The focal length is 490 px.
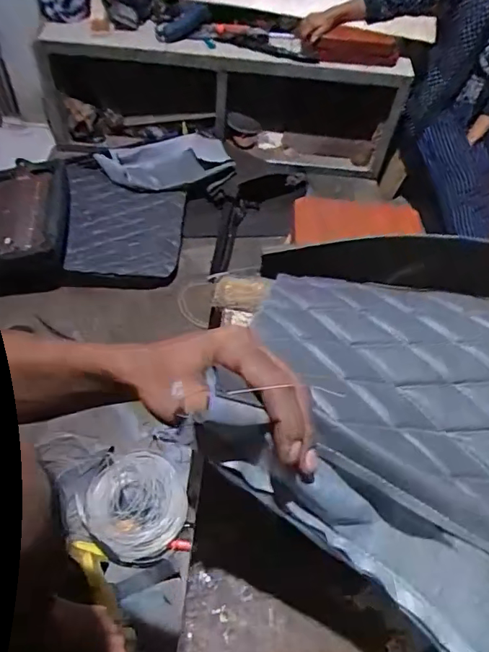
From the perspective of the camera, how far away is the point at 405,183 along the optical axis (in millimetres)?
1941

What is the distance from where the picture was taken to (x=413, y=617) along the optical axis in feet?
1.005

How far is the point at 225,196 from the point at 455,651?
4.558 ft

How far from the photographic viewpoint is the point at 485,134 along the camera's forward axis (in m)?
1.643

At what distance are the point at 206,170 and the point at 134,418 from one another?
78.9cm

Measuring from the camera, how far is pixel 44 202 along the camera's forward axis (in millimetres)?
1378

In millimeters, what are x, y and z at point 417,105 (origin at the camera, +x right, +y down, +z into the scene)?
(600, -762, 1700)

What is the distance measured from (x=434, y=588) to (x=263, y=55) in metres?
1.441

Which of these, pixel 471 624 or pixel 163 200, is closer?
pixel 471 624

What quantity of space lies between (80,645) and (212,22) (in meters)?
1.484

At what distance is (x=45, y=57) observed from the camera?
4.826 feet

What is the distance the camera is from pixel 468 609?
296 mm

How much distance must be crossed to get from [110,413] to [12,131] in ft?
3.918

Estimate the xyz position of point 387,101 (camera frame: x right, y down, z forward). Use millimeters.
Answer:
(464, -728, 1594)

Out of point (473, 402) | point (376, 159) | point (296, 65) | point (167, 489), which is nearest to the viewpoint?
point (473, 402)

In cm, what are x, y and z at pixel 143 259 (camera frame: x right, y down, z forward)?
(-28.9, -19.0, 140.1)

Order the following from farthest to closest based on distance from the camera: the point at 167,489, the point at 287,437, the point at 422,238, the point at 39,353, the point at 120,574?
the point at 167,489
the point at 120,574
the point at 422,238
the point at 39,353
the point at 287,437

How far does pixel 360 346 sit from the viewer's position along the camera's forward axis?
0.506 m

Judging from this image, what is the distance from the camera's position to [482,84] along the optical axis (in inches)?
63.14

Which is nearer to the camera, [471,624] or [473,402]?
[471,624]

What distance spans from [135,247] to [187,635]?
1.177 metres

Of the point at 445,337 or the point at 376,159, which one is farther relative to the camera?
the point at 376,159

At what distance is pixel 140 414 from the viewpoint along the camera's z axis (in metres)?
1.198
